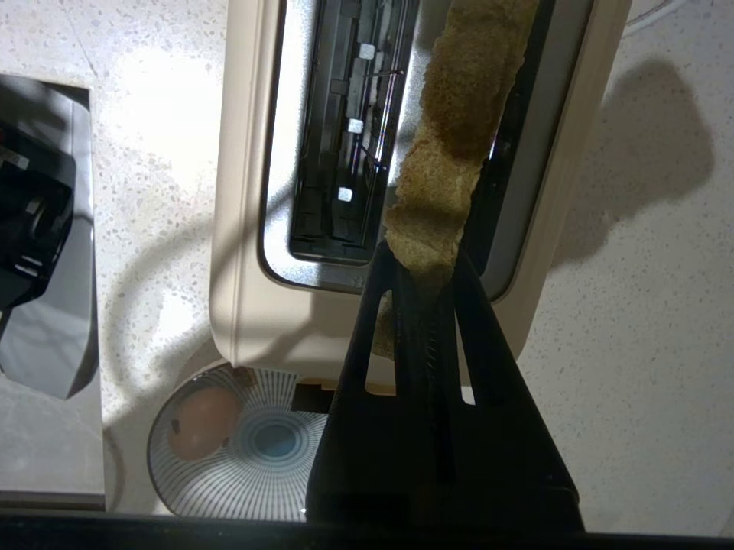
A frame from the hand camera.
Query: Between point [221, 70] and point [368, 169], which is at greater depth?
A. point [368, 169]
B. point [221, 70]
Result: B. point [221, 70]
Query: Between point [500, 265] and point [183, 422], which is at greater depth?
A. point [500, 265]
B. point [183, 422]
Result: B. point [183, 422]
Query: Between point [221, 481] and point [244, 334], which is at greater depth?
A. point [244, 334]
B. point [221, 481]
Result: B. point [221, 481]
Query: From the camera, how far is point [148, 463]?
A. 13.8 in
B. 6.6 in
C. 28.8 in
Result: A. 13.8 in
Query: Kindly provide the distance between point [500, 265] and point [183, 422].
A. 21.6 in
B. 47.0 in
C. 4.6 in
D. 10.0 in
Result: D. 10.0 in
